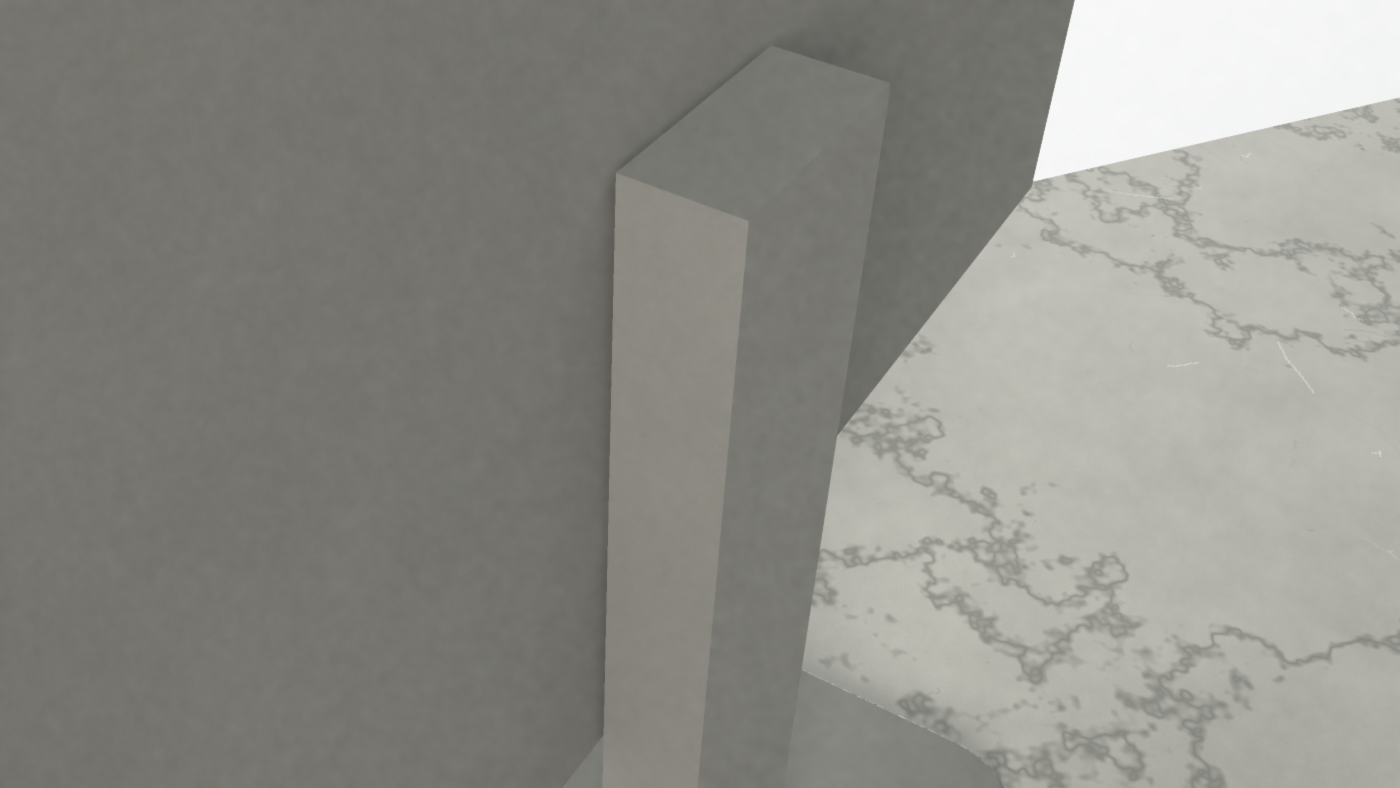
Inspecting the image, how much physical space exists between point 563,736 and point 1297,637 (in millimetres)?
337

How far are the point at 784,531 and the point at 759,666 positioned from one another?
0.04m

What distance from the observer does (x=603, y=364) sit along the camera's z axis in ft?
0.90

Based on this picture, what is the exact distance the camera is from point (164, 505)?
180mm

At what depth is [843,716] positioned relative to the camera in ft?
1.65

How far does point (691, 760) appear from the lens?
333mm

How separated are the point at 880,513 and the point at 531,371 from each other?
0.36 m

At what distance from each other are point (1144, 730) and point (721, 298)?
0.33 metres

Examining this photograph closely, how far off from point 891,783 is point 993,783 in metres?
0.03

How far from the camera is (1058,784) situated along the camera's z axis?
499mm

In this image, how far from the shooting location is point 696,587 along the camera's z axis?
0.30 metres

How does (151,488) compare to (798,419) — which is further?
(798,419)

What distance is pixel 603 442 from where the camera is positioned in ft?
0.95

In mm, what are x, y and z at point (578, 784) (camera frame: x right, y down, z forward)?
(-38, 123, 476)

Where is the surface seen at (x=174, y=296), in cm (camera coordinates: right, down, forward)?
(-5.9, -1.1, 16.8)

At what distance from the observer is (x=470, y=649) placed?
0.27 metres

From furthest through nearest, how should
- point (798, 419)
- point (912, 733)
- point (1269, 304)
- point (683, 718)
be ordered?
point (1269, 304)
point (912, 733)
point (683, 718)
point (798, 419)

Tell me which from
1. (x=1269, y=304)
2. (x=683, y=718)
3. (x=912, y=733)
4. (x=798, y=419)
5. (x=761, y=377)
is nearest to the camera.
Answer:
(x=761, y=377)

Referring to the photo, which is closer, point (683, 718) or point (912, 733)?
point (683, 718)

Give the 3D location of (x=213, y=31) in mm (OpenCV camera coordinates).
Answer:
(-51, -38, 159)

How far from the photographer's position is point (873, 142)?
281mm

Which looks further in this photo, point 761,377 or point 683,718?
point 683,718

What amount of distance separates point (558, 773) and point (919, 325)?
0.20 meters
